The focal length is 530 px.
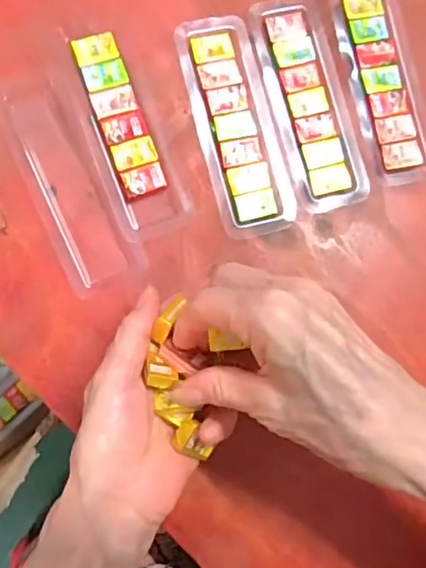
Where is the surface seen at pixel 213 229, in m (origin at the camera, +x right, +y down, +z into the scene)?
(0.000, -0.033, 0.327)

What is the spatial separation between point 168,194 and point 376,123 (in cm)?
14.2

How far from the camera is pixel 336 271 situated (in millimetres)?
341

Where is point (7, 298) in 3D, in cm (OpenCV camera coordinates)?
(-11.9, 0.8, 30.8)

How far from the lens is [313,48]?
1.116 feet

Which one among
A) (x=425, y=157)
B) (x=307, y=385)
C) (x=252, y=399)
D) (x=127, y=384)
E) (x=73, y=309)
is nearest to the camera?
(x=307, y=385)

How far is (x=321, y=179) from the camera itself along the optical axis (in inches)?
13.11

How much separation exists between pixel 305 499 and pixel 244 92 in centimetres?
25.0

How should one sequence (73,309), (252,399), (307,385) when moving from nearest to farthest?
(307,385) → (252,399) → (73,309)

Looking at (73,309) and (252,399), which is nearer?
(252,399)

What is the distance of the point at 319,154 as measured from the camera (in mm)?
335

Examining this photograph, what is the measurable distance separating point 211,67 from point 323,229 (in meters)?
0.124

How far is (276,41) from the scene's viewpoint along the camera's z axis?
1.111 feet

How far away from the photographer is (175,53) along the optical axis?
0.331 m

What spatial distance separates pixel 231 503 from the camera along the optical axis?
1.031 feet

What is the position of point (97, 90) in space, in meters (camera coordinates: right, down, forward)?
(-0.070, -0.117, 0.319)

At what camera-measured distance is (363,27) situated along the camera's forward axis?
34.7 centimetres

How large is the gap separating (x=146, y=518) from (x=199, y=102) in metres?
0.238

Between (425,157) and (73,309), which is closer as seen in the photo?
(73,309)

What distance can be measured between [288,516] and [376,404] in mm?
142

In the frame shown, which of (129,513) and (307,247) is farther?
(307,247)

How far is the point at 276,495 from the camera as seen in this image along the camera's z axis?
1.032 ft

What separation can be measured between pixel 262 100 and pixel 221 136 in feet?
0.118
